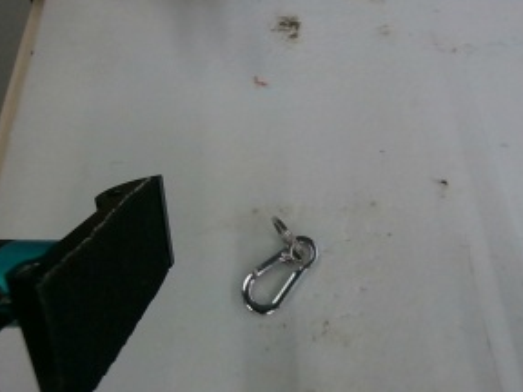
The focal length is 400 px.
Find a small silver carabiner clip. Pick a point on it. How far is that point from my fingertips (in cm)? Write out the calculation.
Where the fingertips would meet: pixel (345, 196), depth ≈ 11.2 cm
Small silver carabiner clip: pixel (298, 253), depth ≈ 21.8 cm
Ahead = object depth - fingertip depth = 21.8 - 11.2 = 10.6 cm
Right of the fingertips ≈ -1.7 cm
Down from the fingertips ≈ 3.7 cm
Straight-line distance = sqrt(ahead^2 + right^2 + down^2) = sqrt(10.6^2 + (-1.7)^2 + 3.7^2) = 11.4 cm
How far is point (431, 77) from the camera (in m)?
0.29
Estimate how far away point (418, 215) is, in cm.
23.9
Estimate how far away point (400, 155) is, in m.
0.26
